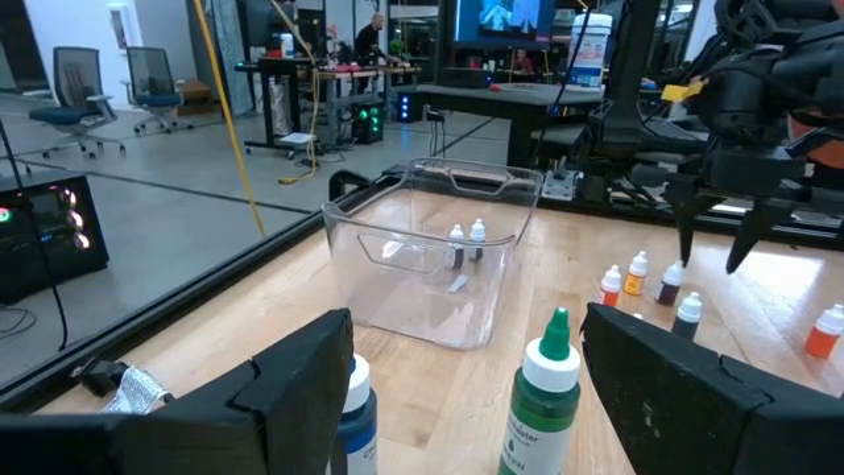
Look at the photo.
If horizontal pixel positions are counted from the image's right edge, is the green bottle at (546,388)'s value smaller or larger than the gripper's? smaller
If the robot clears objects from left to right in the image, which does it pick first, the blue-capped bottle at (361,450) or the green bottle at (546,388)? the blue-capped bottle
